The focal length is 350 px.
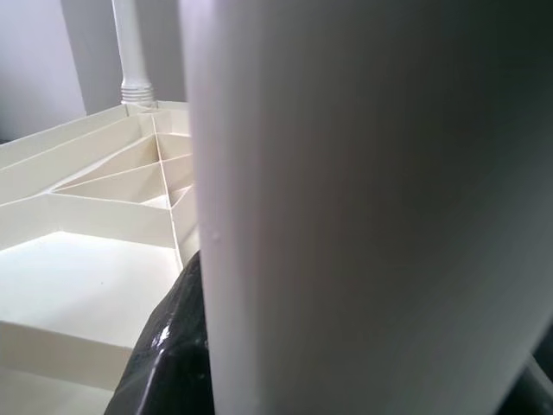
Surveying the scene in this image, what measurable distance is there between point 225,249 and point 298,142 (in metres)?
0.028

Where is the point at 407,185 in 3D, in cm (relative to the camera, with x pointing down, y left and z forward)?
(-0.3, -2.3, 6.0)

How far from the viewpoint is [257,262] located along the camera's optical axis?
2.78 inches

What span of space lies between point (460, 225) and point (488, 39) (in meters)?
0.031

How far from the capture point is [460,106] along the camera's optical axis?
56 mm

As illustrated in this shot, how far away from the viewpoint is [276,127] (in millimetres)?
61

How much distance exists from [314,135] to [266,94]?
0.42 inches

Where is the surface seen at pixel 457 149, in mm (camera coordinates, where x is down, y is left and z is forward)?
(-9, -30, 58)

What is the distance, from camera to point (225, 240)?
0.241 feet

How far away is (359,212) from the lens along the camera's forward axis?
63 mm

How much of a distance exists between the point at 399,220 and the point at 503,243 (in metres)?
0.021

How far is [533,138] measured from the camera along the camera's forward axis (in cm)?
5.7

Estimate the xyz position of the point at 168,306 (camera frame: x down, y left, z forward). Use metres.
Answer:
(0.022, 0.022, 0.073)

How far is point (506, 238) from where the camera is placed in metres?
0.064

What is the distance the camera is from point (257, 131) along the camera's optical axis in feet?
0.205

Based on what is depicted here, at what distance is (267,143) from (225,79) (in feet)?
0.044

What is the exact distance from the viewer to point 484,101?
55mm

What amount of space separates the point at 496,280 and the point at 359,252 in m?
0.028
